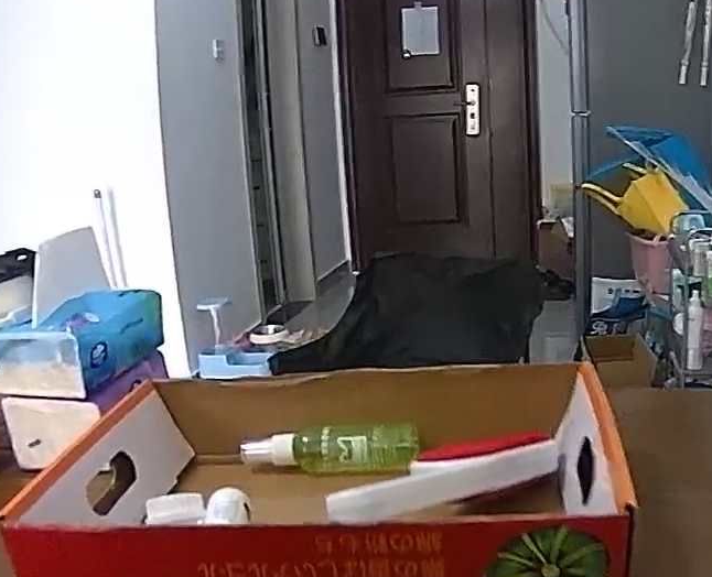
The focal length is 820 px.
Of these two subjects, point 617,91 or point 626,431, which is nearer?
point 626,431

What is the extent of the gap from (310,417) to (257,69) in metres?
3.648

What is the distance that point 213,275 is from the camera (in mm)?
3380

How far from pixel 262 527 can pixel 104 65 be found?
113.39 inches

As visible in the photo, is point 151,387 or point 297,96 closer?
point 151,387

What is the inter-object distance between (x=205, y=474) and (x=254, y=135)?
349.7 centimetres

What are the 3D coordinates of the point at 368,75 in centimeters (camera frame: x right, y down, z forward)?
(4.5, -130.9, 493.1)

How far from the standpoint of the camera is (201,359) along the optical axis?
313.9cm

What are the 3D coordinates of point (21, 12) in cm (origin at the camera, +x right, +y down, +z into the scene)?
(-134.6, -113.2, 295.4)

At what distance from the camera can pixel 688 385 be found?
2034 millimetres

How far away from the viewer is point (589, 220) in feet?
10.269

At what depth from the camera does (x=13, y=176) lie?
3108 mm

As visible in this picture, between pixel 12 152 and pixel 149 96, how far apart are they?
65.6 cm

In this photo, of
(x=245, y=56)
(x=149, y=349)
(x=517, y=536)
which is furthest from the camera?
(x=245, y=56)

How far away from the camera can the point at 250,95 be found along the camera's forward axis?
3.905m

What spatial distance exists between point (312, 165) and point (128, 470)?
411.4 cm

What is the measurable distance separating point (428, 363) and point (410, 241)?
3.222m

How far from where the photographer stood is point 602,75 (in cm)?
298.0

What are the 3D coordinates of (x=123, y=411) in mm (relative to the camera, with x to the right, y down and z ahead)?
(-166, 81, 563)

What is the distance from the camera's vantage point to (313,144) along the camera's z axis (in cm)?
460.6

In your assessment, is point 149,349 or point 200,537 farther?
point 149,349

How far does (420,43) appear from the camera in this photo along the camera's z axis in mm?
4814

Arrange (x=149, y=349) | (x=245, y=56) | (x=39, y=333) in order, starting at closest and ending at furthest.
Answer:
(x=39, y=333) → (x=149, y=349) → (x=245, y=56)
